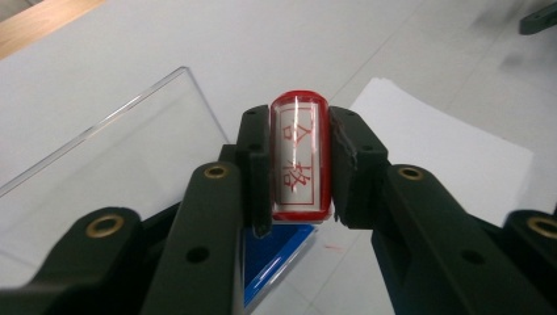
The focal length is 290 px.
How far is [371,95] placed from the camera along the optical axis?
278 mm

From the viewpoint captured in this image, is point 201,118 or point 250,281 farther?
point 201,118

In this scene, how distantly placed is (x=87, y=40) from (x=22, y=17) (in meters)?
0.128

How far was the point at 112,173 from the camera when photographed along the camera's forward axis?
239 millimetres

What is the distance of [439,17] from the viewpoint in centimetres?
33.5

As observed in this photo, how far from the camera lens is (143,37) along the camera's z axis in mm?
317

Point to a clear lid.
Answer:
[120,172]

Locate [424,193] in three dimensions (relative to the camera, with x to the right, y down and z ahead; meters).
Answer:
(0.036, 0.009, 0.071)

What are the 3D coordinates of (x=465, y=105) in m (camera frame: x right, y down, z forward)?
(0.181, -0.050, 0.274)

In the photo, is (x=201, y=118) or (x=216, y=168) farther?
(x=201, y=118)

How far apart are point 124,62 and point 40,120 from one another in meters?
0.096

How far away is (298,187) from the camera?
0.329ft

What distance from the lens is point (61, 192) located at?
23.1cm

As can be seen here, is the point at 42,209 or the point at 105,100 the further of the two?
the point at 105,100

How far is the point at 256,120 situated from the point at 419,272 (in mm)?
68

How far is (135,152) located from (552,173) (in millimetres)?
358

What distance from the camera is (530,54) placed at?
12.11 inches

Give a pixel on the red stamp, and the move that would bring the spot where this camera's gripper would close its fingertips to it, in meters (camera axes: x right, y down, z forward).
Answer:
(300, 158), offset (0.003, 0.005, -0.007)

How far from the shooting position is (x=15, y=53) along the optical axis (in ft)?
0.998
